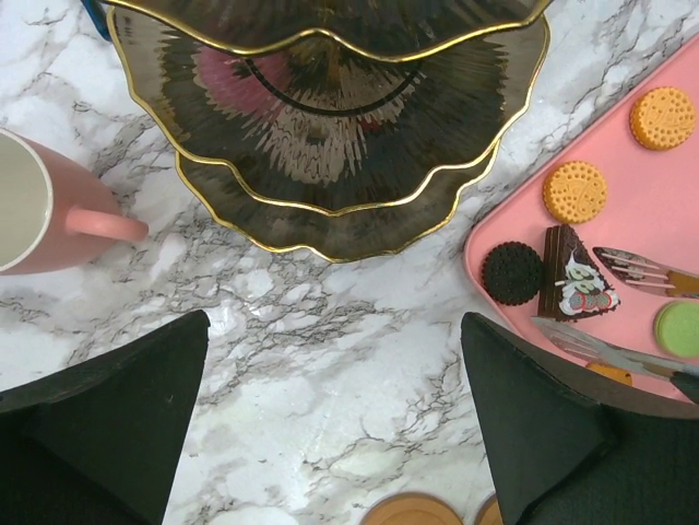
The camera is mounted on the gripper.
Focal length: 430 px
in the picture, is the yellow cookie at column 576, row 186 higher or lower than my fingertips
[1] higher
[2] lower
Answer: [1] higher
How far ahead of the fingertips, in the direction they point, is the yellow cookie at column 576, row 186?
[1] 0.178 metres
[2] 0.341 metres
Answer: [1] 0.178 metres
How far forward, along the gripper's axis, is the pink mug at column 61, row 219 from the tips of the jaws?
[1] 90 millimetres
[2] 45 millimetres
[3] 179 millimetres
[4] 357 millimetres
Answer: [1] 90 millimetres
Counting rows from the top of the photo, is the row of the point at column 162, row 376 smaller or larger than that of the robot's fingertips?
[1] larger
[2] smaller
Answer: [1] larger
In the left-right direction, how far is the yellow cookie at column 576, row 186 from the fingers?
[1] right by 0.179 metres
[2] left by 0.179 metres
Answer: [1] right by 0.179 metres
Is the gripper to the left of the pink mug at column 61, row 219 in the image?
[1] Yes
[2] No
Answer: [2] No
